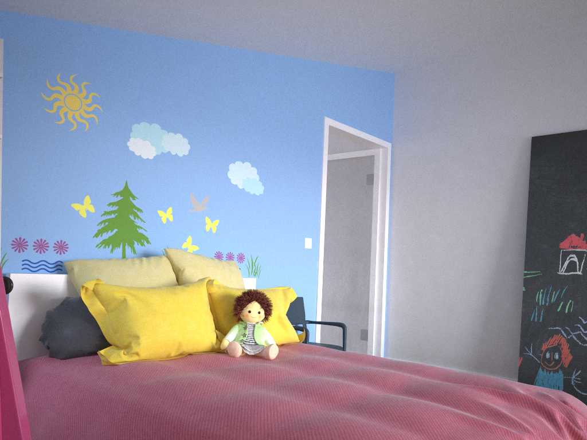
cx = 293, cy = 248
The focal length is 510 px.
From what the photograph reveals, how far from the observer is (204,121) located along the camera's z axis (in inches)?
127

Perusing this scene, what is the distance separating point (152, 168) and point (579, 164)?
3062mm

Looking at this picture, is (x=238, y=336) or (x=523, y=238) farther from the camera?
(x=523, y=238)

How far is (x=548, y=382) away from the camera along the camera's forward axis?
3682mm

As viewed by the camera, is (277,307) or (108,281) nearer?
(108,281)

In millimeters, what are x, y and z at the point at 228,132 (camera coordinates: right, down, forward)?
(-431, -765, 3366)

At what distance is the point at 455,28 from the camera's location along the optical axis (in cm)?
354

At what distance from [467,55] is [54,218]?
368 cm

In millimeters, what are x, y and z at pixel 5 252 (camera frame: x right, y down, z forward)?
(-1338, 23, 2358)

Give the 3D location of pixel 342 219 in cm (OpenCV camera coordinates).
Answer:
(49, -28, 510)

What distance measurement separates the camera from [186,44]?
311cm

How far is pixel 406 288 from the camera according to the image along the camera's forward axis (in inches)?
186

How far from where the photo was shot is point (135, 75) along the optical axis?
2.85 m

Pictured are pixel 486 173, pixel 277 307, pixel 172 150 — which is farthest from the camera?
pixel 486 173

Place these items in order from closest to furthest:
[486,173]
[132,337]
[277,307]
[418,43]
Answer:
[132,337], [277,307], [418,43], [486,173]

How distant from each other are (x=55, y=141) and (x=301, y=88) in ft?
6.55

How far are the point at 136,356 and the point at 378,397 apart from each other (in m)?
1.02

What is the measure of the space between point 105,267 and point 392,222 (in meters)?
3.05

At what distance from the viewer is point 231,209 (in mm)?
3392

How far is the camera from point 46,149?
2.49m

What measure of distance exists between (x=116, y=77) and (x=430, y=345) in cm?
334

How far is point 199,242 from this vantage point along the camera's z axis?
3.19 m

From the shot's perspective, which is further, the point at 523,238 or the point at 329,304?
the point at 329,304
